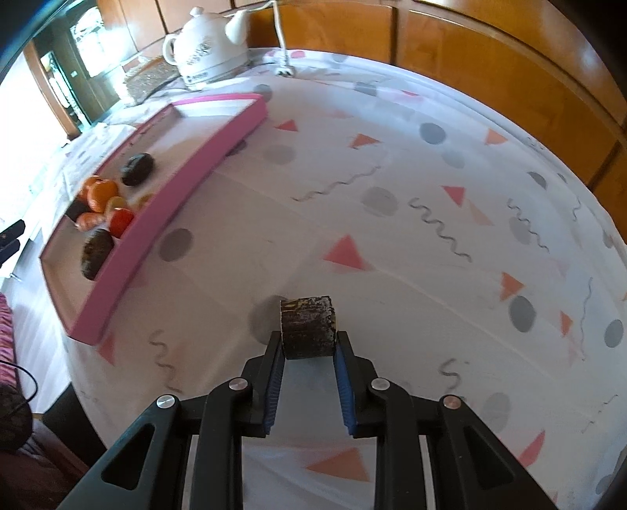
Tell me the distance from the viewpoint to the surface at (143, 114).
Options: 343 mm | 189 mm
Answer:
343 mm
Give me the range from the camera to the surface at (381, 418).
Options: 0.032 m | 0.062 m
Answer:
0.062 m
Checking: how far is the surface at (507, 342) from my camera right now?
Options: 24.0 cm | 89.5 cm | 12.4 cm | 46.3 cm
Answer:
12.4 cm
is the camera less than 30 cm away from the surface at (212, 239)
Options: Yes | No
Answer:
Yes
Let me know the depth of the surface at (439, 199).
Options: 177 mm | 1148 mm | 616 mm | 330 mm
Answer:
177 mm
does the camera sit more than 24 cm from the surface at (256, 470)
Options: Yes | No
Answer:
No
